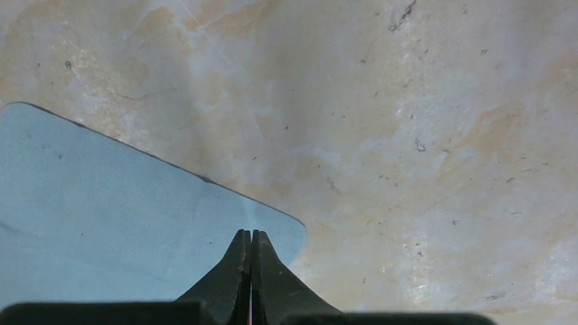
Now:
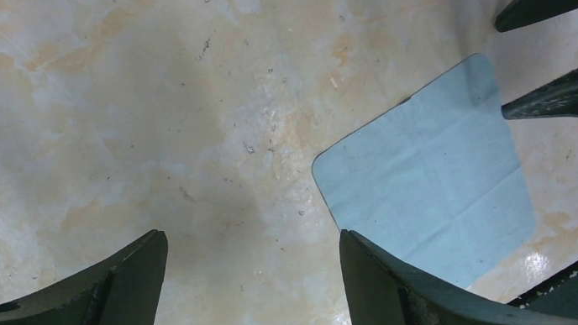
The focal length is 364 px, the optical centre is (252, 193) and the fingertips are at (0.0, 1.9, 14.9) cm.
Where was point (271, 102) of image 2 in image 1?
[469, 93]
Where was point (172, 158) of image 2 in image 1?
[328, 145]
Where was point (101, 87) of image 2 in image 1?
[265, 57]
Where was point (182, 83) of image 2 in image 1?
[363, 59]
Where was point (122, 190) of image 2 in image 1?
[266, 172]
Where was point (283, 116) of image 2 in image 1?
[477, 112]
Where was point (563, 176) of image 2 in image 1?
out of view
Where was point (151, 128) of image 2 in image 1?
[312, 110]
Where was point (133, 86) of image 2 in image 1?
[303, 59]
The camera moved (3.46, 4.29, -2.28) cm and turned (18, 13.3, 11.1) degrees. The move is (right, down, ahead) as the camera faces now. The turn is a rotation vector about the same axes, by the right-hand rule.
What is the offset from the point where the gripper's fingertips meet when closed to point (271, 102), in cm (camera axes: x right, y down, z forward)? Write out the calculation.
Same point in image 1: (469, 93)
Lens distortion: small
Corrected for the turn = (469, 93) rotated by (-18, -13.3, -11.1) degrees = (351, 187)
Parallax in y = 187 − 102 = 85 px
Pixels from centre = 187 − 193 = -6 px
Depth = (focal length × move down − pixels from centre × move ahead) ÷ parallax = (364 × 4.29 − (-6) × (-2.28)) ÷ 85 = (1561.56 − 13.68) ÷ 85 = 1547.88 ÷ 85 = 18.2 cm
Right of the camera = (x − centre x) × depth ÷ focal length = (271 − 252) × 18.2 ÷ 364 = 1.0 cm
Down from the camera = (y − centre y) × depth ÷ focal length = (102 − 193) × 18.2 ÷ 364 = -4.5 cm
Offset = (right, down, depth) − fingertips = (1.0, -4.5, 18.2) − (0.0, 1.9, 14.9) = (1.0, -6.4, 3.3) cm
Between the fingers? no
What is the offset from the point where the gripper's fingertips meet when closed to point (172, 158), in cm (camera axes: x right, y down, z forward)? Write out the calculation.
Same point in image 1: (328, 145)
Lens distortion: small
Corrected for the turn = (328, 145) rotated by (-18, -13.3, -11.1) degrees = (243, 255)
Parallax in y = 255 − 158 = 97 px
Pixels from centre = 255 − 193 = 62 px
Depth = (focal length × move down − pixels from centre × move ahead) ÷ parallax = (364 × 4.29 − 62 × (-2.28)) ÷ 97 = (1561.56 − (-141.36)) ÷ 97 = 1702.92 ÷ 97 = 17.6 cm
Right of the camera = (x − centre x) × depth ÷ focal length = (172 − 252) × 17.6 ÷ 364 = -3.9 cm
Down from the camera = (y − centre y) × depth ÷ focal length = (158 − 193) × 17.6 ÷ 364 = -1.7 cm
Offset = (right, down, depth) − fingertips = (-3.9, -1.7, 17.6) − (0.0, 1.9, 14.9) = (-3.9, -3.6, 2.7) cm
Between the fingers? no
